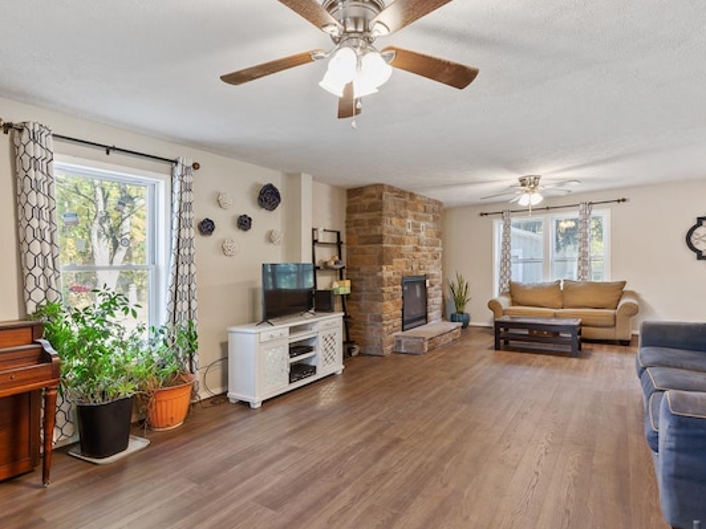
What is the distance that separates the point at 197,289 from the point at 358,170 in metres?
2.16

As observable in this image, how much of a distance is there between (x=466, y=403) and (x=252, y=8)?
317 centimetres

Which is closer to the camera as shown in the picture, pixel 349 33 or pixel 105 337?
pixel 349 33

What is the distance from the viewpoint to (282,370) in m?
3.67

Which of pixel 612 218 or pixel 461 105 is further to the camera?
pixel 612 218

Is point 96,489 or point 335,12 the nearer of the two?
point 335,12

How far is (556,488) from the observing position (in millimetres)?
2076

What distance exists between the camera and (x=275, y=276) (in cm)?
388

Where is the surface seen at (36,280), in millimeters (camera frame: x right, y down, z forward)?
(-2032, 104, 2568)

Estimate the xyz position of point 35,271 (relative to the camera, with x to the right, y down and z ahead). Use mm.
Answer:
(-2034, 44, 2561)

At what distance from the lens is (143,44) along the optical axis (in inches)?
76.8

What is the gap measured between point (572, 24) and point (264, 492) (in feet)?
9.03

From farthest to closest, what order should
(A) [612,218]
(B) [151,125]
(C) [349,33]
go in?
1. (A) [612,218]
2. (B) [151,125]
3. (C) [349,33]

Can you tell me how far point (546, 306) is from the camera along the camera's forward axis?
616cm

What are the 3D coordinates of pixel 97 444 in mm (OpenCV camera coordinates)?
(-1612, 1142, 2504)

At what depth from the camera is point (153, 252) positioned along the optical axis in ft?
11.3

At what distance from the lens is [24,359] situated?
2244 millimetres

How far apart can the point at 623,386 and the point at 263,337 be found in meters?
3.45

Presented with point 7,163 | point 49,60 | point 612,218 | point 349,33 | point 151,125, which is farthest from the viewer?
point 612,218

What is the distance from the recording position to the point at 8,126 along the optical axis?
2.52m

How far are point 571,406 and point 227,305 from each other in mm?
3251

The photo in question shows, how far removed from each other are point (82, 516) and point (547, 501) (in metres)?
2.32

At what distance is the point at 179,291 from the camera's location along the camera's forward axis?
11.0 ft
